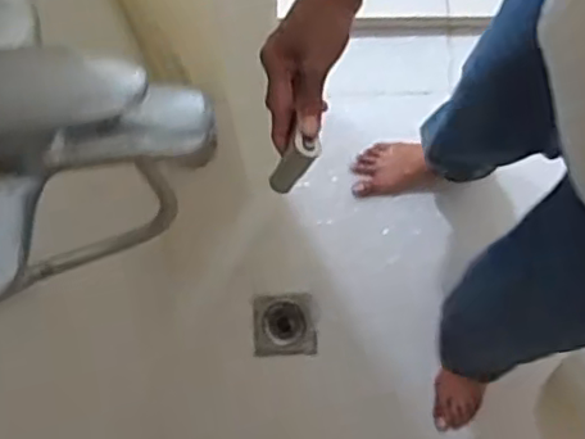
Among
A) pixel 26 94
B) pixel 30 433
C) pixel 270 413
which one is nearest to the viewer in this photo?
pixel 26 94

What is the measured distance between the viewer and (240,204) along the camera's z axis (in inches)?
48.36

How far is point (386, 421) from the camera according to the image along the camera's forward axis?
1.235m

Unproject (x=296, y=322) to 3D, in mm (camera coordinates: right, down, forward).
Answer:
(8, 166, 1254)

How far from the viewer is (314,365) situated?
124.7 cm

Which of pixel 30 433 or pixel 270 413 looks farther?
pixel 270 413

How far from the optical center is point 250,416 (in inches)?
47.40

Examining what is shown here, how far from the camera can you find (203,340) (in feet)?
3.961

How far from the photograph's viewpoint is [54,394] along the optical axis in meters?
1.115

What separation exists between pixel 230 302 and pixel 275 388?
153 mm

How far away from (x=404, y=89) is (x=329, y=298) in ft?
1.252

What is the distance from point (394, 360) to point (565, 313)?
0.633 meters

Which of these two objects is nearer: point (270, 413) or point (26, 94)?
point (26, 94)

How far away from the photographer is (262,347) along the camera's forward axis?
1237 mm

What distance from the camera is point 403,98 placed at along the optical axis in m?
1.284

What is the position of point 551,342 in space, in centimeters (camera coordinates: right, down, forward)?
(23.8, 11.1, 70.3)

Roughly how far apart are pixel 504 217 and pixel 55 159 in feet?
3.358

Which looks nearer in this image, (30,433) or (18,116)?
(18,116)

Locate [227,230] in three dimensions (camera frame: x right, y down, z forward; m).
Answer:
(-0.106, 0.014, 1.234)

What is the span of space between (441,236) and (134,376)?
551 millimetres

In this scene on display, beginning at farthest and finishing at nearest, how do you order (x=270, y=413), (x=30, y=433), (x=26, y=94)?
(x=270, y=413) → (x=30, y=433) → (x=26, y=94)

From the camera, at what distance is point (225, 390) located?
1206 mm

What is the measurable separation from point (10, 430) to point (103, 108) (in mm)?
858
